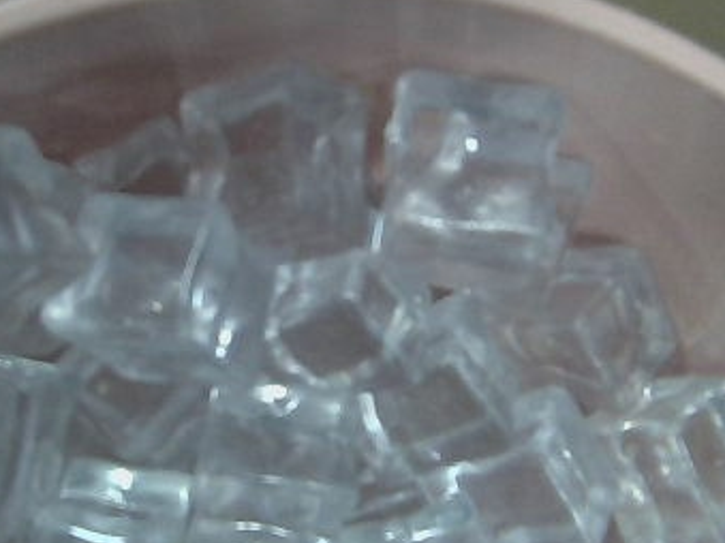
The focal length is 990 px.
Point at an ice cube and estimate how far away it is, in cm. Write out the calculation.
Pixel: (279, 133)
Endpoints: (193, 161), (364, 161)
Apparent span = 364 - 193 = 171 px
Real span: about 2.4 cm
Distance = focal length * real span / apparent span = 990 * 2.4 / 171 = 13.9 cm
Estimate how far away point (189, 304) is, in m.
0.130
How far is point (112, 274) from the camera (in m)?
0.127
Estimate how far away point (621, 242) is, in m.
0.156
